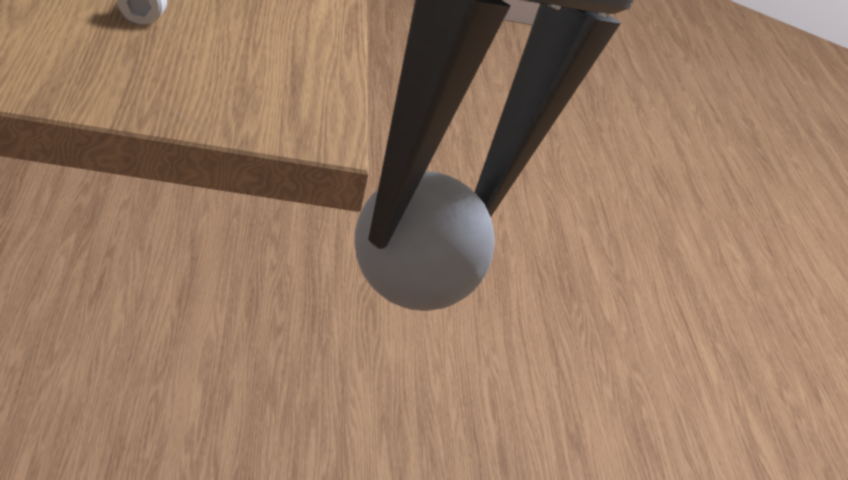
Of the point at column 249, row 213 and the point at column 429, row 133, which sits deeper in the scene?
The point at column 249, row 213
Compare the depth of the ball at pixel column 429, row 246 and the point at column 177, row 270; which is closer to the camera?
The ball at pixel column 429, row 246
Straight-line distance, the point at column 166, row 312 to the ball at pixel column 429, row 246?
140 centimeters
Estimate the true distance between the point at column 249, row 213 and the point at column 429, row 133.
168 centimeters
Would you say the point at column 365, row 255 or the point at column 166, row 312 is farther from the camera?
The point at column 166, row 312
